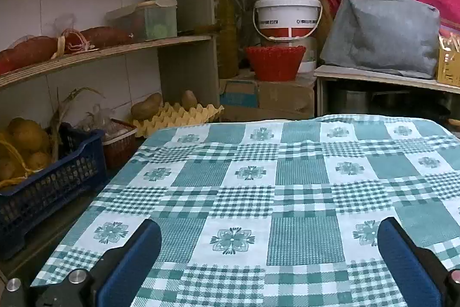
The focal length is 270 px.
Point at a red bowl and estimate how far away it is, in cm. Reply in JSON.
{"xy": [275, 61], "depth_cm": 91.0}
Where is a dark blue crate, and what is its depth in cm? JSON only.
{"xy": [46, 188], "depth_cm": 36.1}
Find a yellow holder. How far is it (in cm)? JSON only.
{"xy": [456, 70], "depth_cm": 75.6}
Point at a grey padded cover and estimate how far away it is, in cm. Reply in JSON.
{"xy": [384, 34], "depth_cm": 86.5}
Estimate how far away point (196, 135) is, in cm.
55.8
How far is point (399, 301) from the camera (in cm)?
18.5
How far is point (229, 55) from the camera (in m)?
1.035
